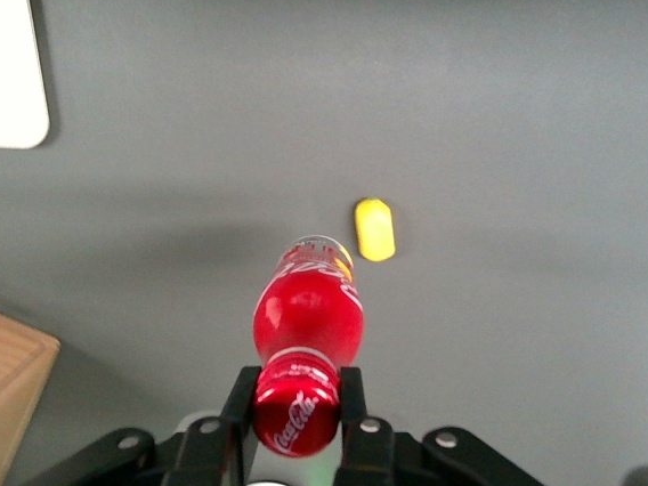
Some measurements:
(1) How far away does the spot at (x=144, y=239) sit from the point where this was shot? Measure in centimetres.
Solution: About 56.3 centimetres.
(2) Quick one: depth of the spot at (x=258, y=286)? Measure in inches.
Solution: I'd say 23.4 inches.
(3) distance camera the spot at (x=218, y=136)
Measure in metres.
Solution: Looks like 0.523 metres.
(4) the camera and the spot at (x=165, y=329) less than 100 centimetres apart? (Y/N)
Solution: Y
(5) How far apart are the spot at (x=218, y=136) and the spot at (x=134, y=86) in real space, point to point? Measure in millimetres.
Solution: About 108 millimetres, straight-line.
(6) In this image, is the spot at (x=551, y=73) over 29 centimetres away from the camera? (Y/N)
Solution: Y
